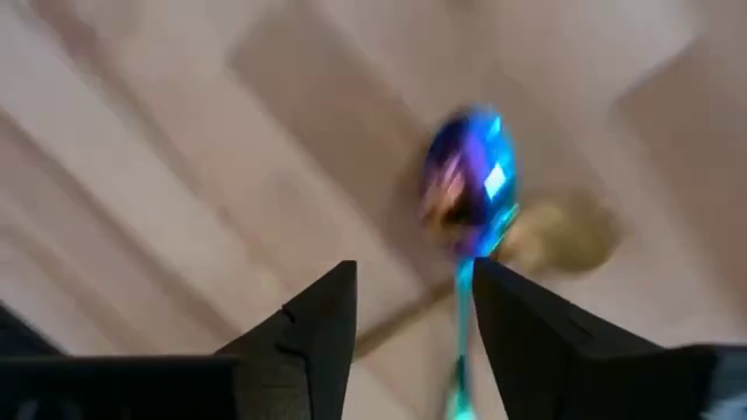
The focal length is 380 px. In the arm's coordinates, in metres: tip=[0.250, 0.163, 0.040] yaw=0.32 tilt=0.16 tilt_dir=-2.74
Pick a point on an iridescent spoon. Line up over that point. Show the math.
Iridescent spoon: pixel (474, 175)
Where the gripper would land: (424, 222)
Error right in the image ≈ 0.016 m
Error up in the image ≈ 0.021 m
Image right, in the arm's axes = (cos(yaw), sin(yaw)) = (cos(0.32), sin(0.32)) = (0.949, 0.315)
Image up, in the arm's axes = (-sin(yaw), cos(yaw)) = (-0.315, 0.949)
Move = error right · image right + error up · image up = 0.016 · (0.949, 0.315) + 0.021 · (-0.315, 0.949) = (0.009, 0.025) m
Target = tip + move = (0.250, 0.163) + (0.009, 0.025) = (0.259, 0.188) m
Length of the move = √(0.009² + 0.025²) = 0.027 m
Lined up already (within 0.02 m)? 0.027 ≥ 0.02, so no
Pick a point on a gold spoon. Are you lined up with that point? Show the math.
Gold spoon: pixel (570, 233)
Where the gripper would land: (424, 222)
Error right in the image ≈ 0.059 m
Error up in the image ≈ -0.007 m
Image right, in the arm's axes = (cos(yaw), sin(yaw)) = (cos(0.32), sin(0.32)) = (0.949, 0.315)
Image up, in the arm's axes = (-sin(yaw), cos(yaw)) = (-0.315, 0.949)
Move = error right · image right + error up · image up = 0.059 · (0.949, 0.315) + (-0.007) · (-0.315, 0.949) = (0.058, 0.012) m
Target = tip + move = (0.250, 0.163) + (0.058, 0.012) = (0.308, 0.175) m
Length of the move = √(0.058² + 0.012²) = 0.059 m
Lined up (within 0.02 m)? 0.059 ≥ 0.02, so no
